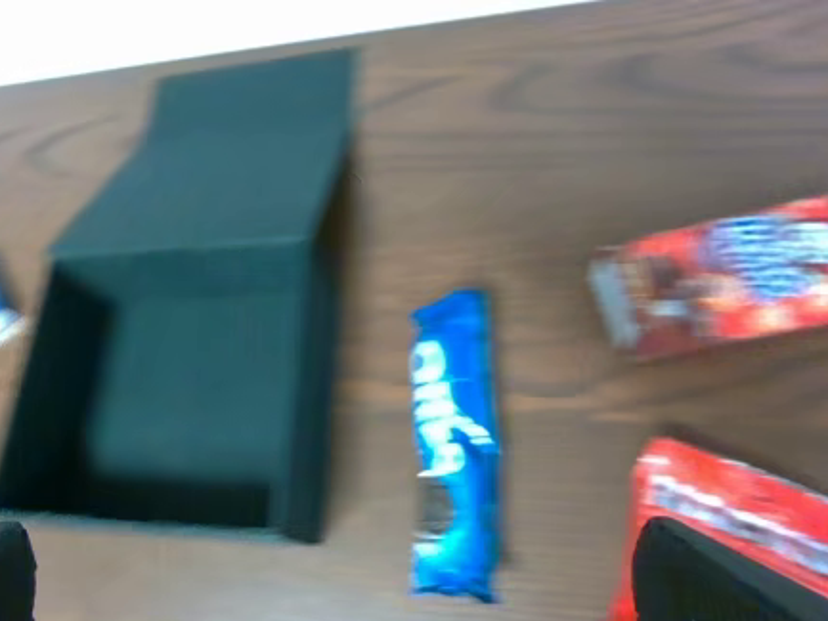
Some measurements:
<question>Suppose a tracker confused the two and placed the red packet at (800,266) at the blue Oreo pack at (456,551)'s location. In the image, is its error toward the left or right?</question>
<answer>left</answer>
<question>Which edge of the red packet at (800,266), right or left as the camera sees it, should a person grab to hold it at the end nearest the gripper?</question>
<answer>left</answer>
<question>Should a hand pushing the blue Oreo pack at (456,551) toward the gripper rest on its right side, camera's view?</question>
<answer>yes</answer>
